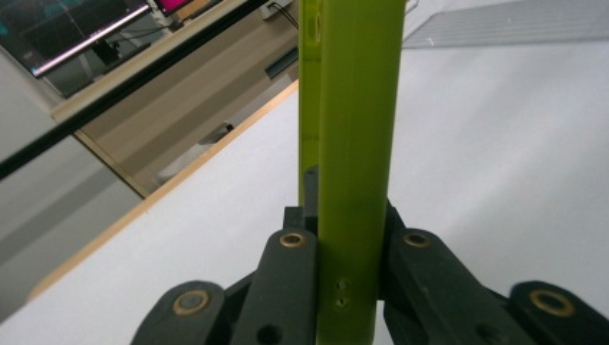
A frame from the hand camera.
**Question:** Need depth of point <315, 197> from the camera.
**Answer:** Roughly 9.0cm.

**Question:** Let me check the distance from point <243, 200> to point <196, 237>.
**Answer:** Roughly 5.8cm.

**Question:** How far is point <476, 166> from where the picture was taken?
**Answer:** Roughly 20.7cm.

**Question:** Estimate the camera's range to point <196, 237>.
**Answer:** Roughly 30.3cm.

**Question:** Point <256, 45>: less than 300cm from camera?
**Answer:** Yes.

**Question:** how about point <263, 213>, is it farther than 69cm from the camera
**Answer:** No.

